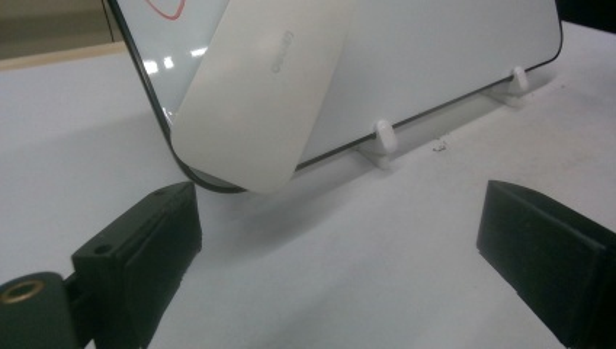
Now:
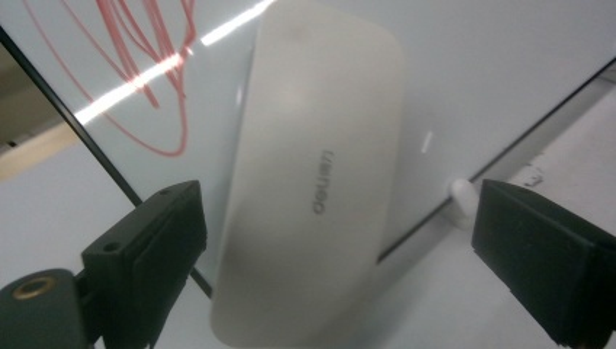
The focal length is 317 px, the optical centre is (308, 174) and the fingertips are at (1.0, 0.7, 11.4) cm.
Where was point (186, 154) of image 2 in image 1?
[181, 18]
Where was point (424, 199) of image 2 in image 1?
[354, 128]
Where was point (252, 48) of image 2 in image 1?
out of view
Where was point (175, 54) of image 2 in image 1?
out of view
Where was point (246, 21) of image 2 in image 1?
out of view
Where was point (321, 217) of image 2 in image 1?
[276, 75]
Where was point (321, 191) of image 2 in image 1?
[280, 58]
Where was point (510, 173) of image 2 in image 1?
[424, 141]
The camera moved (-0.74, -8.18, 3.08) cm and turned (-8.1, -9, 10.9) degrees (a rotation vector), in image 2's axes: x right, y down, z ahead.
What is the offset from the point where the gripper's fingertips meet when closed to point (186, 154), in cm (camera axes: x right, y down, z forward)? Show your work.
In image 1: (181, 18)
Lens distortion: small
Corrected for the turn = (181, 18) rotated by (8.1, 9, -10.9) degrees = (197, -7)
Shift in y = -7 - 154 = -161 px
Pixels from centre = -7 - 174 = -181 px
Depth = (focal length * move down - pixels from centre * move ahead) / shift = (317 * (-8.18) - (-181) * 3.08) / (-161) = (-2593.06 - (-557.48)) / (-161) = -2035.58 / (-161) = 12.6 cm
Right of the camera = (x - centre x) * depth / focal length = (186 - 308) * 12.6 / 317 = -4.8 cm
Down from the camera = (y - centre y) * depth / focal length = (154 - 174) * 12.6 / 317 = -0.8 cm
From the fingertips = (right, down, depth) - fingertips = (-4.8, -0.8, 12.6) - (1.0, 0.7, 11.4) = (-5.8, -1.5, 1.2) cm
Between the fingers? no
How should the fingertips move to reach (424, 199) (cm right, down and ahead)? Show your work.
In image 1: (354, 128)
Lens distortion: small
Corrected for the turn = (354, 128) rotated by (8.1, 9, -10.9) degrees = (394, 65)
Shift in y = 65 - 199 = -134 px
Pixels from centre = 65 - 174 = -109 px
Depth = (focal length * move down - pixels from centre * move ahead) / shift = (317 * (-8.18) - (-109) * 3.08) / (-134) = (-2593.06 - (-335.72)) / (-134) = -2257.34 / (-134) = 16.8 cm
Right of the camera = (x - centre x) * depth / focal length = (424 - 308) * 16.8 / 317 = 6.1 cm
Down from the camera = (y - centre y) * depth / focal length = (199 - 174) * 16.8 / 317 = 1.3 cm
From the fingertips = (right, down, depth) - fingertips = (6.1, 1.3, 16.8) - (1.0, 0.7, 11.4) = (5.1, 0.6, 5.4) cm
Between the fingers? no
